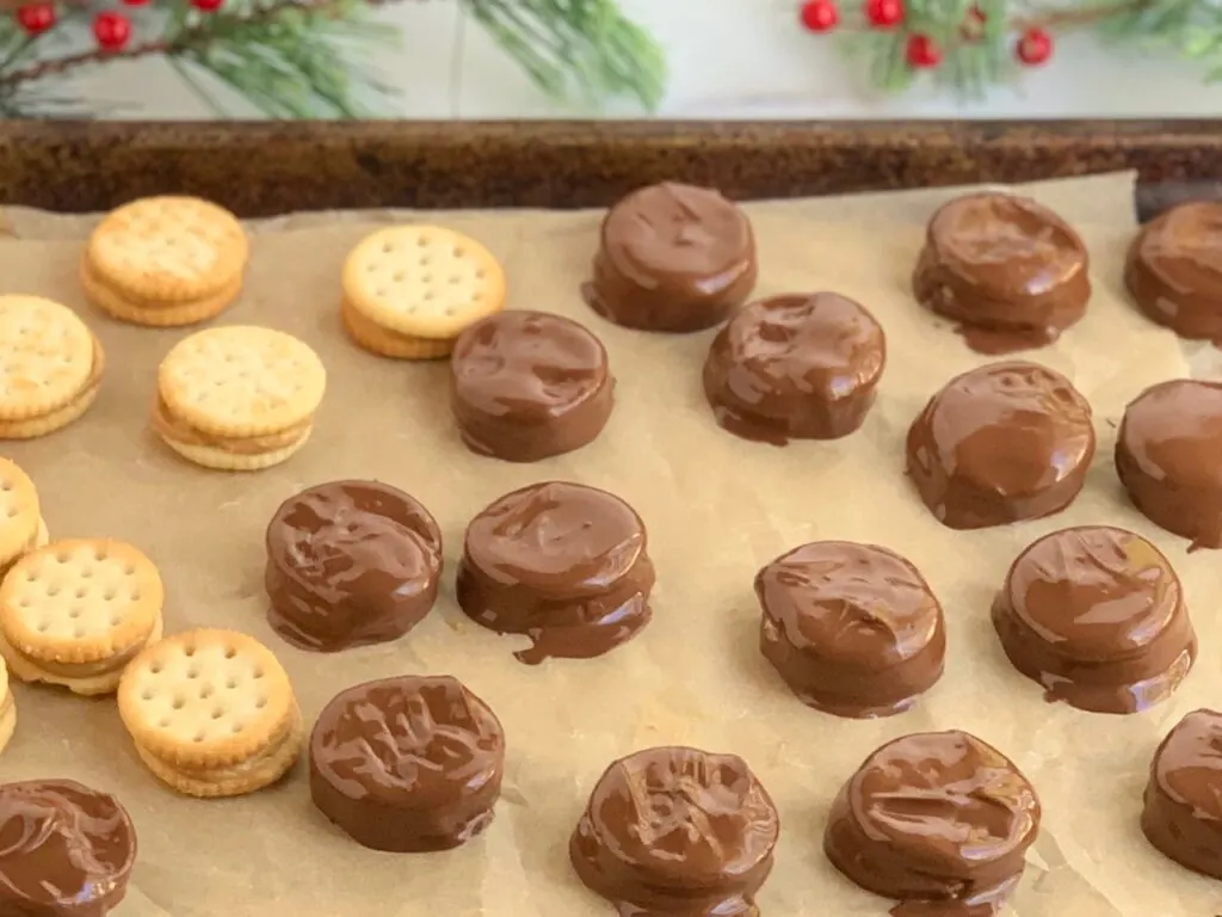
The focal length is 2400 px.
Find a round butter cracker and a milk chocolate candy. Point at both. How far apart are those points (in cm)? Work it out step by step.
Round butter cracker: at (207, 699), depth ≈ 60.6 cm
Milk chocolate candy: at (1096, 619), depth ≈ 63.9 cm
Difference across the image ≈ 23.2 cm
Depth difference = 63.9 - 60.6 = 3.3 cm
Total distance = √(difference across the image² + depth difference²) = √(23.2² + 3.3²) = 23.4 cm
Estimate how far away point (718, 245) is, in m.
0.729
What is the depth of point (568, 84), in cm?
79.9
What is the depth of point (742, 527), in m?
0.680
